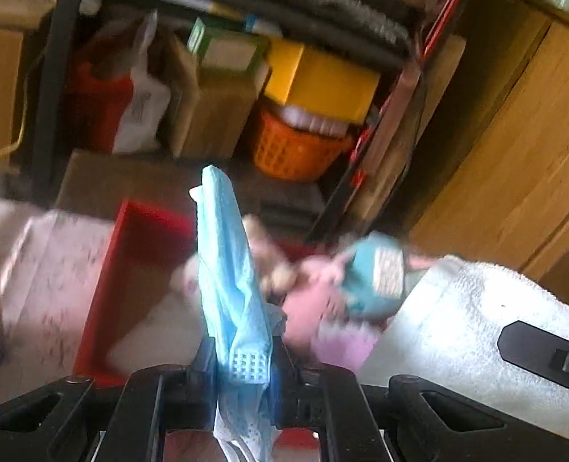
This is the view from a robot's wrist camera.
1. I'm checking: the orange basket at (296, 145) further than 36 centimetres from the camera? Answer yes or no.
Yes.
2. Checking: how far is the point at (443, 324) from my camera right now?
About 17.2 centimetres.
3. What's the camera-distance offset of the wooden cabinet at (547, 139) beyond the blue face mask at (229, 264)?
About 55.3 centimetres.
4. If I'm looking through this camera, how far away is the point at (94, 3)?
About 59.6 centimetres.
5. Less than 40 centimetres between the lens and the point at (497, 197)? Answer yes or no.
No.
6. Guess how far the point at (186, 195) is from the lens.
About 55.9 centimetres.
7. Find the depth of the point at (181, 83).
About 73.4 centimetres.
